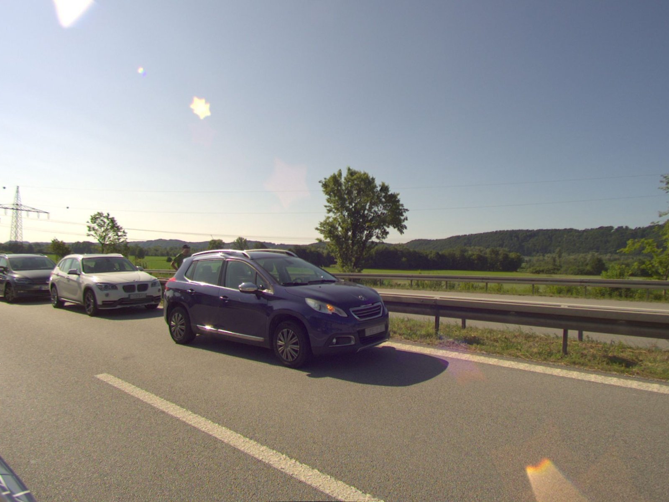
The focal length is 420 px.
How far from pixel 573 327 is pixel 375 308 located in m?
2.67

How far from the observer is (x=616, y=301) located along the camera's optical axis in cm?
1580

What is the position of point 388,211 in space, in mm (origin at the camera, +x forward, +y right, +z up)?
(29581, 3810, 2689)

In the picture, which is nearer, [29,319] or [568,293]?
[29,319]

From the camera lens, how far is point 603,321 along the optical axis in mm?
5591

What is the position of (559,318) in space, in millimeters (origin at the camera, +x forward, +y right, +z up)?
(5846, 3079, -903)

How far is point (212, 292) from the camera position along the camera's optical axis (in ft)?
20.8

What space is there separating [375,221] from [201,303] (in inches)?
905

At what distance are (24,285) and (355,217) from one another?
20837 mm

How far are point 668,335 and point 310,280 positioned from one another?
4.39 meters

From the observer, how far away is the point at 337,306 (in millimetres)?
5297

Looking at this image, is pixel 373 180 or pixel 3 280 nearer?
pixel 3 280

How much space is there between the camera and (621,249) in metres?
20.1

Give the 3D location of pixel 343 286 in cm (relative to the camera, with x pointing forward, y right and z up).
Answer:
(595, 12, -49)

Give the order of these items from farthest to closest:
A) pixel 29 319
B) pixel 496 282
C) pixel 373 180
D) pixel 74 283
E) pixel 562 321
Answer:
pixel 373 180, pixel 496 282, pixel 74 283, pixel 29 319, pixel 562 321

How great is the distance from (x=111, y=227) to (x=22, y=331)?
61980mm

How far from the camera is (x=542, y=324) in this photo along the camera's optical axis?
594 centimetres

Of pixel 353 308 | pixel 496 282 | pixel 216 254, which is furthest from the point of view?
pixel 496 282

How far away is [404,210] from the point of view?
30144 millimetres

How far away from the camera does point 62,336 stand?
25.5 ft

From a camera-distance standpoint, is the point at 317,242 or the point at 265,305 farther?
the point at 317,242

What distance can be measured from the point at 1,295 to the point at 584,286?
861 inches

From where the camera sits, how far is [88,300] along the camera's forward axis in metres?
10.3
